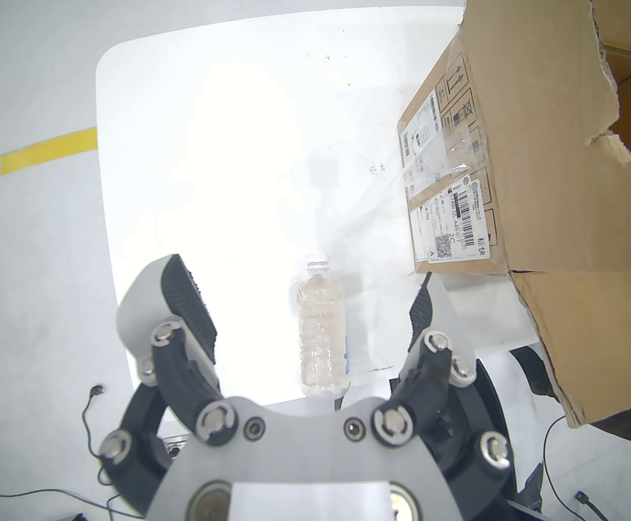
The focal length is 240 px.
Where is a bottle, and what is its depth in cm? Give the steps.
Pixel: (323, 328)
Edges: (318, 255), (325, 397)
Apparent size = √((325 - 318)² + (397 - 255)²) = 142 px
Physical size ≈ 16.9 cm
Distance = focal length × physical size / apparent size = 240 × 16.9 / 142 = 28.6 cm
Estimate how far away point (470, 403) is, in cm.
7.5
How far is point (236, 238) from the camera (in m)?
0.343
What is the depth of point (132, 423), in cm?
7.0
